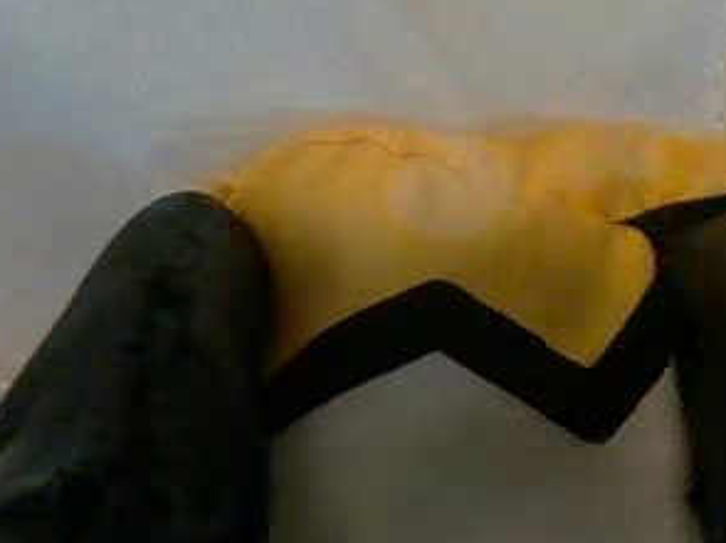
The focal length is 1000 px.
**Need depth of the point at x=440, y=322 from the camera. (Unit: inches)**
3.5

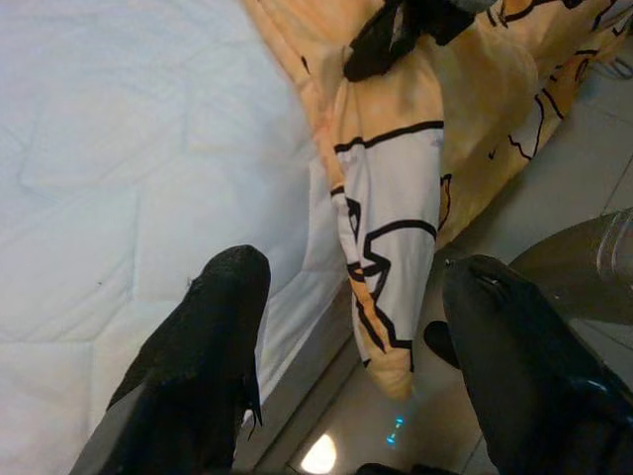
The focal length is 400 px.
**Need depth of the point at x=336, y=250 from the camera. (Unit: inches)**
12.1

